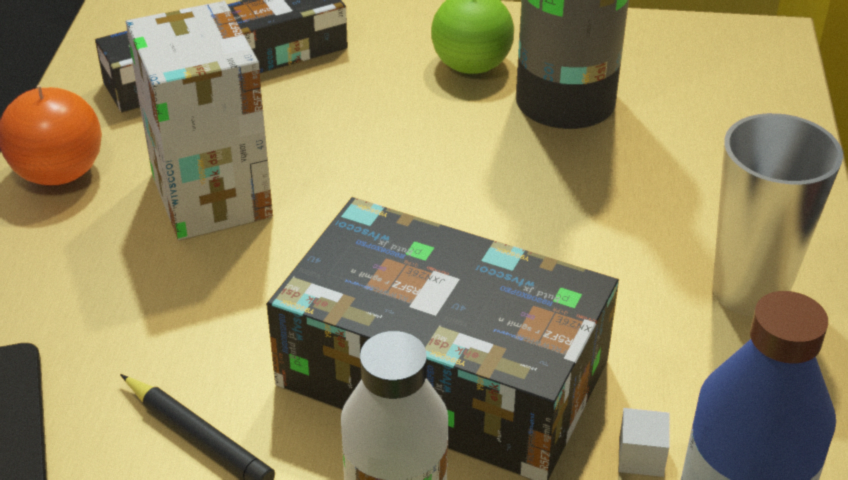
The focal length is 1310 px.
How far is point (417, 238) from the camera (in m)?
0.766
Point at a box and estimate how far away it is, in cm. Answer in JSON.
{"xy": [202, 118], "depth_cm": 81.3}
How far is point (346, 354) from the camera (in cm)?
72.3
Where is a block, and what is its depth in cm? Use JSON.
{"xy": [644, 442], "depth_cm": 70.8}
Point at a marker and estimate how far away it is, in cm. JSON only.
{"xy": [201, 432], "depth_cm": 72.8}
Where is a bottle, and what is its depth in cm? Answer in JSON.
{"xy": [394, 415], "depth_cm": 59.6}
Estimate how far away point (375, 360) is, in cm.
59.1
